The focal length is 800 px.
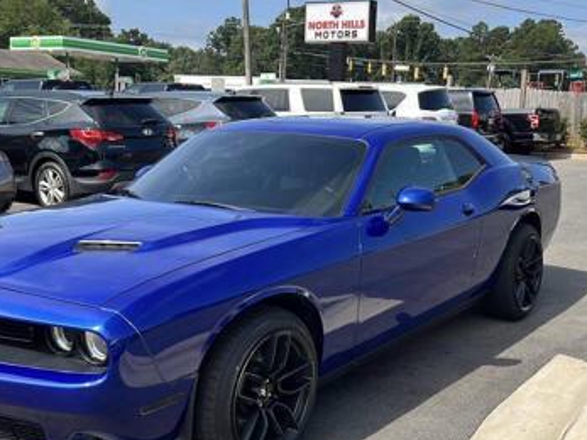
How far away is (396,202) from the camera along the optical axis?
4.31 metres

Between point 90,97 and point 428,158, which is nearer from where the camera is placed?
point 428,158

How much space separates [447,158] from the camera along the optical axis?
206 inches

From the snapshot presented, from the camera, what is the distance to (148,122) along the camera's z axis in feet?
36.1

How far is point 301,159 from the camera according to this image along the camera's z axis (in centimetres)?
449

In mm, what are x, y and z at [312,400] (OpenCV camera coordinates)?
(86, 832, 3662)

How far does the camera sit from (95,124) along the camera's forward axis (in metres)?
10.5

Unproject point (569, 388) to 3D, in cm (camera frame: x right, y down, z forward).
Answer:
(158, 96, 444)

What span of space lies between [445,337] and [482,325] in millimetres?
439

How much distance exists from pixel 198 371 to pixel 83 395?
465 millimetres

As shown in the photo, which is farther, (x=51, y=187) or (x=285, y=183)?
(x=51, y=187)

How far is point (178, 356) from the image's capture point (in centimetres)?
300

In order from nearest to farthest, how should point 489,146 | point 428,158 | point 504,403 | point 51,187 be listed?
point 504,403
point 428,158
point 489,146
point 51,187

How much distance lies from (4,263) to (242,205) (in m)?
1.30

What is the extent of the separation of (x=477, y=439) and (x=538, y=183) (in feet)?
9.66

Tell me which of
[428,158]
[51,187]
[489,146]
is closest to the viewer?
[428,158]

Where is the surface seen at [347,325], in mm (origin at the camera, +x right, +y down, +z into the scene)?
(266, 519, 3892)

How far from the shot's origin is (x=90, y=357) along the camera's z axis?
114 inches

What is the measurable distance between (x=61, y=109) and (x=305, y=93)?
6.94m

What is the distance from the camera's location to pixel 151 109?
11329mm

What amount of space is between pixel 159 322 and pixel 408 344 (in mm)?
2688

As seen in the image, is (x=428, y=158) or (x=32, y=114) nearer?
(x=428, y=158)

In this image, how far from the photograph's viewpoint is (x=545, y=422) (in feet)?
13.1
